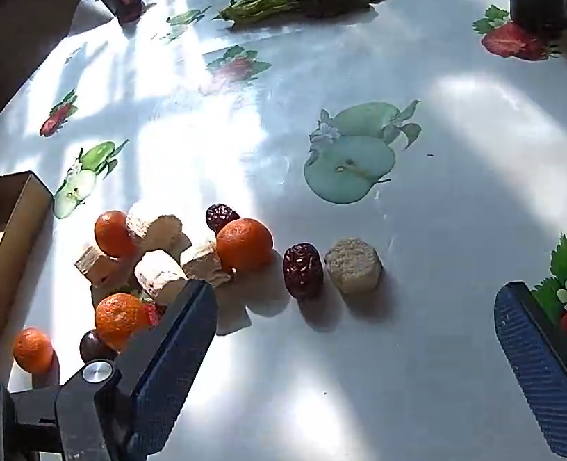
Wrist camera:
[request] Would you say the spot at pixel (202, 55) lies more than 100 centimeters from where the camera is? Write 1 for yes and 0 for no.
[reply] 0
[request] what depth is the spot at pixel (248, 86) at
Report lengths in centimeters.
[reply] I'd estimate 36.4 centimeters.
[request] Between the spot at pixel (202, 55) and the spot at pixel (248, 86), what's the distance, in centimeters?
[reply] The distance is about 11.1 centimeters.
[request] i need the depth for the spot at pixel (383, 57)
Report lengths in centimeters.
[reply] Around 32.6 centimeters.
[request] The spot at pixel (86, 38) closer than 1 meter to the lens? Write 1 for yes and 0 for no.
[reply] 1
